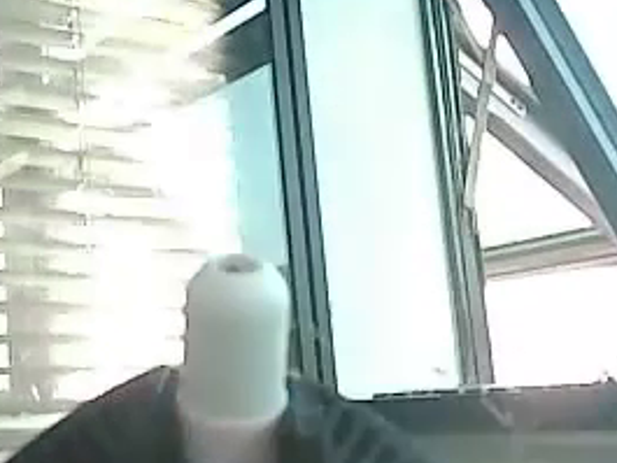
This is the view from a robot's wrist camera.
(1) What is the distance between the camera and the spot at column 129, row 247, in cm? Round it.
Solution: It's 80 cm away.
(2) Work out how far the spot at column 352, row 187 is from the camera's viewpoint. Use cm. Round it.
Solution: It's about 92 cm away.
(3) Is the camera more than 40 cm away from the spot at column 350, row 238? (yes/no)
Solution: Yes.
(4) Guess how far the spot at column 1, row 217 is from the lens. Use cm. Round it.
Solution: It's 75 cm away.
